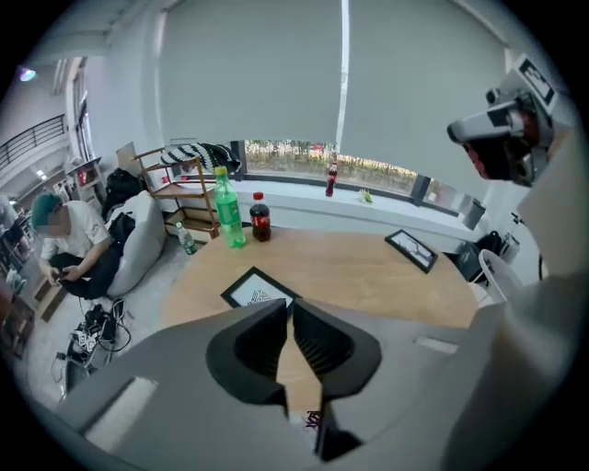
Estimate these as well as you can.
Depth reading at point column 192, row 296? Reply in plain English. The depth is 28.8cm.
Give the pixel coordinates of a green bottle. column 228, row 211
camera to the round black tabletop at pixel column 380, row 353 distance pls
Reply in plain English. No round black tabletop in view, so I can't say.
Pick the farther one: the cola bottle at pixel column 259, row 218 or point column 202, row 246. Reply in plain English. I think point column 202, row 246.
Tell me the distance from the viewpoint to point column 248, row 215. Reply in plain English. Somewhere near 117.7cm.
